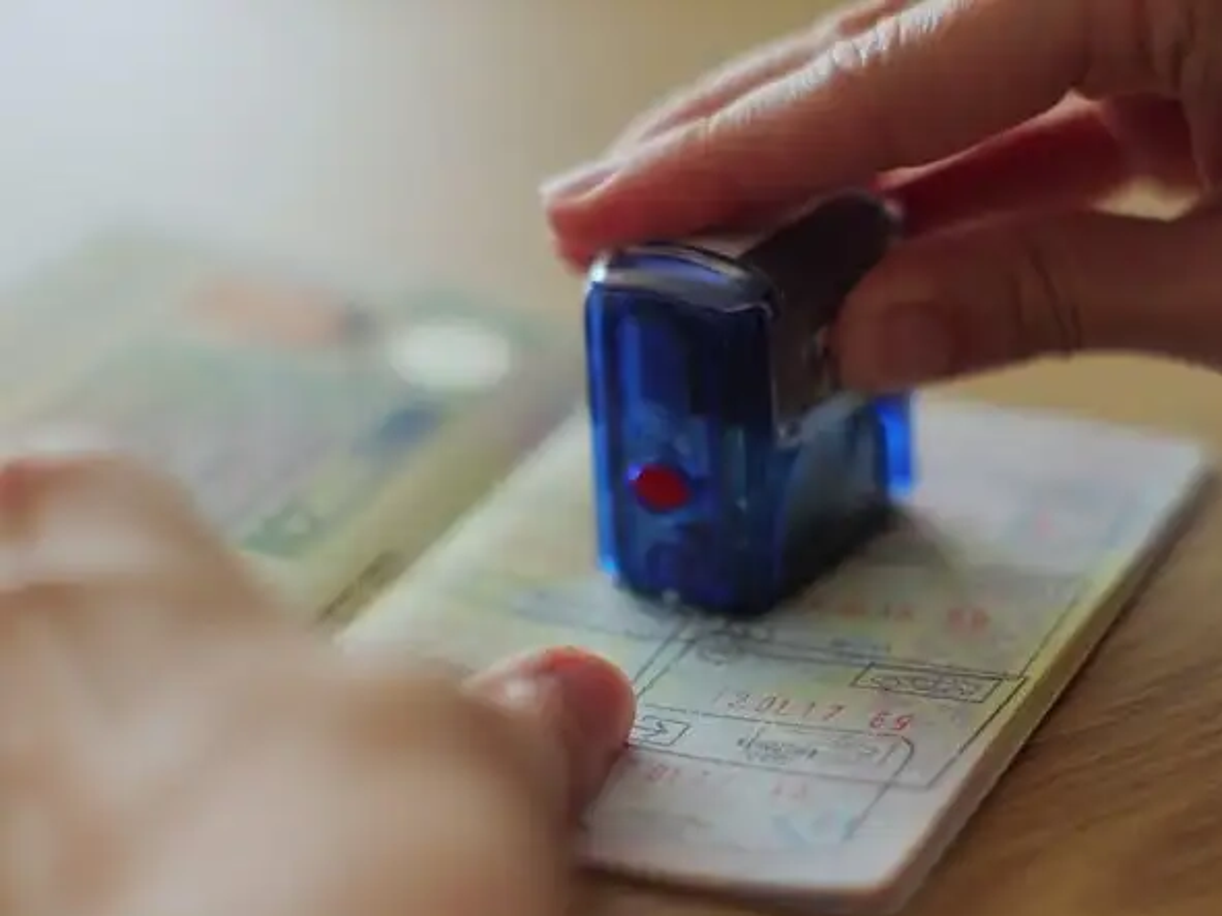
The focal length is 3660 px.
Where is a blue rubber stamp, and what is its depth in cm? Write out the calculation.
Pixel: (739, 412)
Edge pixels: (714, 611), (759, 234)
Size in the image = sqrt((759 - 714)^2 + (611 - 234)^2) = 380 px
Real size ≈ 5.0 cm
Depth = focal length * real size / size in the image = 3660 * 5.0 / 380 = 48.2 cm
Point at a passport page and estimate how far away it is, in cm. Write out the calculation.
Pixel: (828, 666)
Edge pixels: (344, 635), (1187, 505)
Size in the image = sqrt((1187 - 344)^2 + (635 - 505)^2) = 853 px
Real size ≈ 11.2 cm
Depth = focal length * real size / size in the image = 3660 * 11.2 / 853 = 48.1 cm
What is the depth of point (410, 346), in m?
0.56
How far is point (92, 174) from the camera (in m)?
0.62
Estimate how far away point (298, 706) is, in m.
0.40
